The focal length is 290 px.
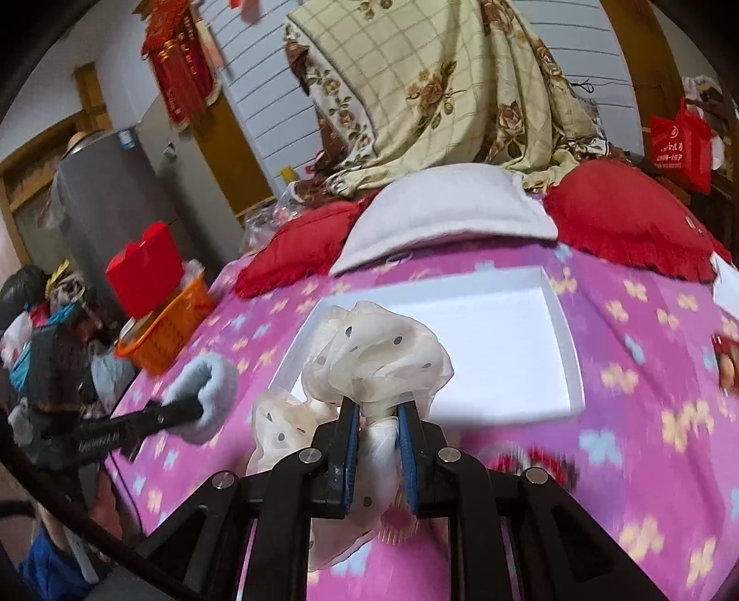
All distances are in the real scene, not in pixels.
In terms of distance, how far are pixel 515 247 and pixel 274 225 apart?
87.8 centimetres

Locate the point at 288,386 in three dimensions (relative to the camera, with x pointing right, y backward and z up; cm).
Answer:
(-10.9, -35.7, -7.6)

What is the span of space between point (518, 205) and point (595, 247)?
146 millimetres

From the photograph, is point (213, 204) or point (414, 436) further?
point (213, 204)

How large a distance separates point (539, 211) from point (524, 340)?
263mm

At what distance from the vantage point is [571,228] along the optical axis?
1.221 ft

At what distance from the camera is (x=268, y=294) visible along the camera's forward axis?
24.99 inches

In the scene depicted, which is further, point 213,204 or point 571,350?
point 213,204

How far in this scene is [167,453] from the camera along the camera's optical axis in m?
0.348

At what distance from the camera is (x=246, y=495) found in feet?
0.201

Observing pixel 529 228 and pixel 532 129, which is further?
pixel 532 129

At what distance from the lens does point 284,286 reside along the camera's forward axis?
2.070 feet

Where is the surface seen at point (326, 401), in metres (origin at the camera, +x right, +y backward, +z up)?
(-0.022, -0.131, -0.035)

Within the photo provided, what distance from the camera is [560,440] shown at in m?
0.190

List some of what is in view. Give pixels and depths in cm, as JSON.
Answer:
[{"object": "dotted scrunchie", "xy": [374, 356], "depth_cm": 11.2}]

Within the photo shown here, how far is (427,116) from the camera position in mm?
751

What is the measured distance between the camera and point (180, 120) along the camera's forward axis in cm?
99.4

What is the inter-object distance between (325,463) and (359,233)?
20.14 inches
